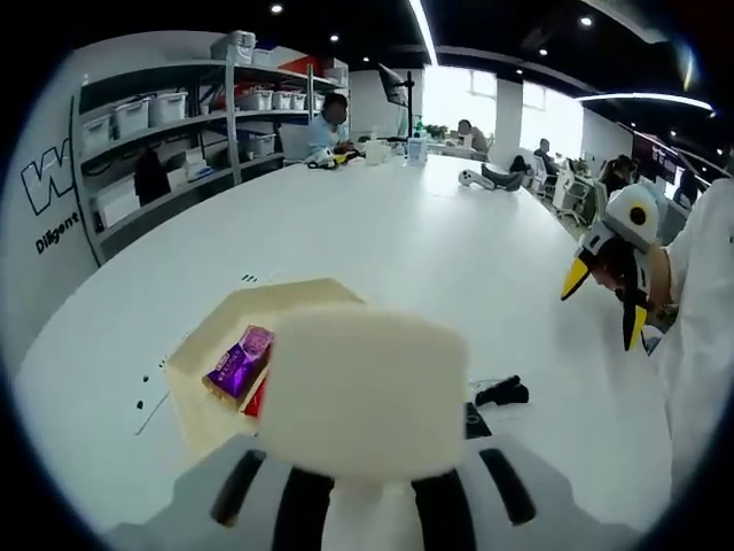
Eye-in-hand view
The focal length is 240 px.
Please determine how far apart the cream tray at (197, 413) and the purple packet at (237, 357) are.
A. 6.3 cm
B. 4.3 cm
A.
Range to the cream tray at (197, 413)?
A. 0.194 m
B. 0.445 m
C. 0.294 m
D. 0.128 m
D.
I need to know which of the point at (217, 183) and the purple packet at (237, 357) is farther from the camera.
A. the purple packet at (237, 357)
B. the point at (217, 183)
B.
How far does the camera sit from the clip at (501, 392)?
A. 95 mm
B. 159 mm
B.
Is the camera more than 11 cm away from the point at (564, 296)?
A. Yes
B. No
A.
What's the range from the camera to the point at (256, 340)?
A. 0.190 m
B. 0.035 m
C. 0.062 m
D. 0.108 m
A.
